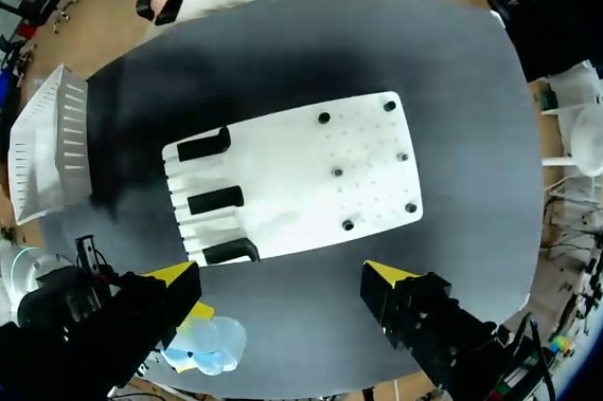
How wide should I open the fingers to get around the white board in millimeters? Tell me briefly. That'd be about 160 millimetres.
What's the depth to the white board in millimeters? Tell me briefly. Estimated at 242 millimetres.
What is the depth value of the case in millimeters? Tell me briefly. About 84 millimetres.
